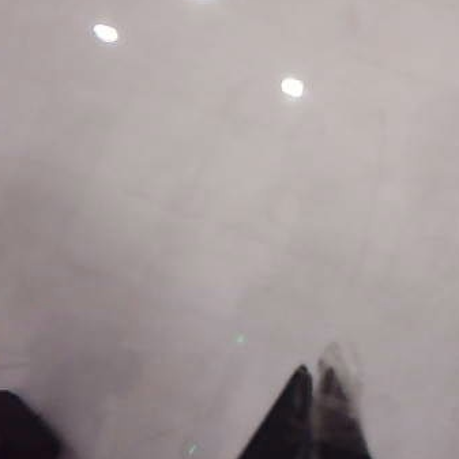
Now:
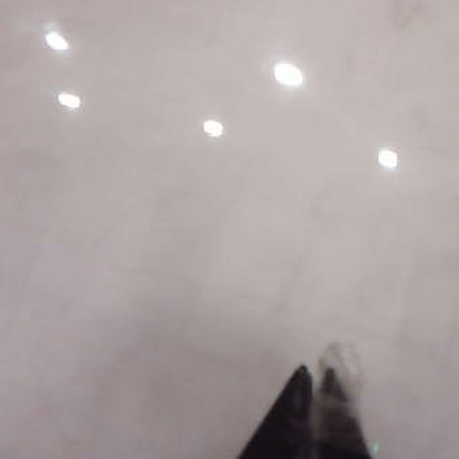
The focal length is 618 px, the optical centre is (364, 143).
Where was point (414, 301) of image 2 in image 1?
[327, 214]
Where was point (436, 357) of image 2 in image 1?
[345, 272]
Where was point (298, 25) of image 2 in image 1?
out of view
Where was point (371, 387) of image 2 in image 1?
[273, 299]
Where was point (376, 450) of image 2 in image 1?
[273, 362]
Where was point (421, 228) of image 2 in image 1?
[342, 139]
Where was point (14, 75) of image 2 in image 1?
out of view
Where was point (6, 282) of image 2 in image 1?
out of view
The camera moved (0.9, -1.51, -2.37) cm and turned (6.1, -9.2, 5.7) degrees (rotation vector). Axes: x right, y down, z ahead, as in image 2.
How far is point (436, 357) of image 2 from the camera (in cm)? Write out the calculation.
In image 1: (345, 272)
Lens distortion: small
With the camera's turn undone = (345, 272) rotated by (-6.1, 9.2, -5.7) degrees = (462, 340)
Parallax in x = 462 - 436 = 26 px
Pixels from centre = 462 - 364 = 98 px
Depth = (focal length * move right - pixels from centre * move ahead) / parallax = (618 * 0.9 - 98 * (-2.37)) / 26 = (556.2 - (-232.26)) / 26 = 788.46 / 26 = 30.3 cm
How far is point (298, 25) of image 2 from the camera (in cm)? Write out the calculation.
In image 1: out of view, so can't triangulate
Depth ≈ 37.4 cm
